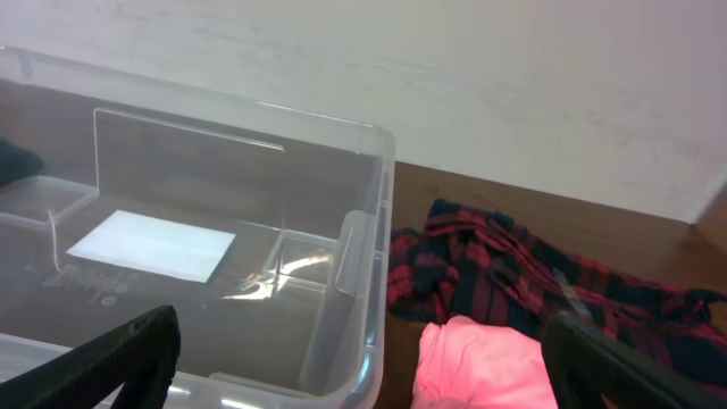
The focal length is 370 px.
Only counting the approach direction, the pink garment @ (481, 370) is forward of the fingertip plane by 10.5 centimeters.
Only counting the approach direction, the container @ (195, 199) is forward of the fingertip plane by 27.4 centimeters.
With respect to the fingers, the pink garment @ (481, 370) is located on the right.
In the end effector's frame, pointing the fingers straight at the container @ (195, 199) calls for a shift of 17.2 centimeters to the left and 8.3 centimeters down.
